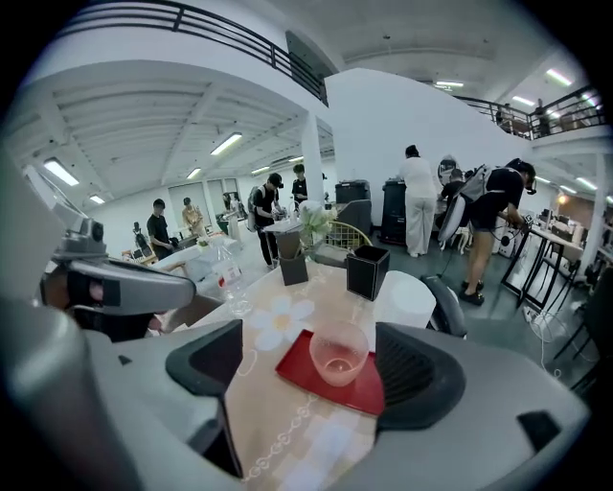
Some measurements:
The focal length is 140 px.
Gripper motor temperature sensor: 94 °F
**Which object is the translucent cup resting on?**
A red tray

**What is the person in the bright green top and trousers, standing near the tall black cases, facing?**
Their top and trousers are white, not green; they face away

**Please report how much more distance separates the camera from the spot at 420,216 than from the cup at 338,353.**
I'd say 135 cm.

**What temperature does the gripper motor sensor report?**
The gripper motor sensor reports 94 °F.

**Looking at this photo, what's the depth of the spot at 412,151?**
Maybe 145 cm.

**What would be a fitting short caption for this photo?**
Robot gripper at a table in a busy workshop

